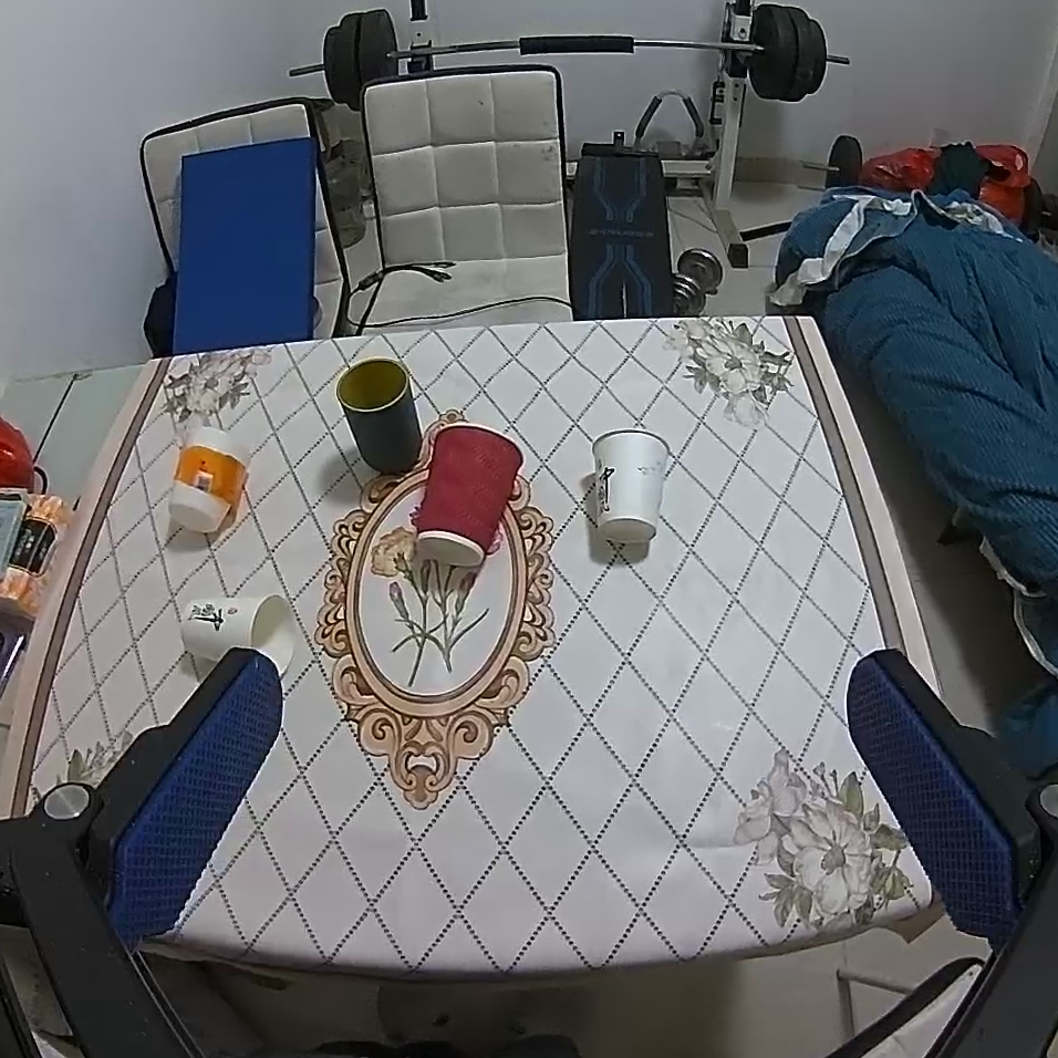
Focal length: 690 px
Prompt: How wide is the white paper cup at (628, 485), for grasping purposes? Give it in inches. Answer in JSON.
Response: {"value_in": 2.4}

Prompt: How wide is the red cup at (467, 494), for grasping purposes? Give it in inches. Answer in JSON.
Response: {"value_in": 2.9}

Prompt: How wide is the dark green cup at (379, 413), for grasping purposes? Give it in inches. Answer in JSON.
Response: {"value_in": 2.6}

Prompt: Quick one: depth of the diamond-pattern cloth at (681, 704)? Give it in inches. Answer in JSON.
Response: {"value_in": 20.7}

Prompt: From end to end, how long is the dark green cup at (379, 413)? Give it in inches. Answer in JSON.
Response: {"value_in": 4.7}

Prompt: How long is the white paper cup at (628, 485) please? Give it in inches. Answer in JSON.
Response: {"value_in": 4.0}

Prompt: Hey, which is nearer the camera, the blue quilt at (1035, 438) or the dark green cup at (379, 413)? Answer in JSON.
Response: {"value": "dark green cup"}

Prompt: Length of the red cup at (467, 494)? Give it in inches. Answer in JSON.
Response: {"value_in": 5.1}

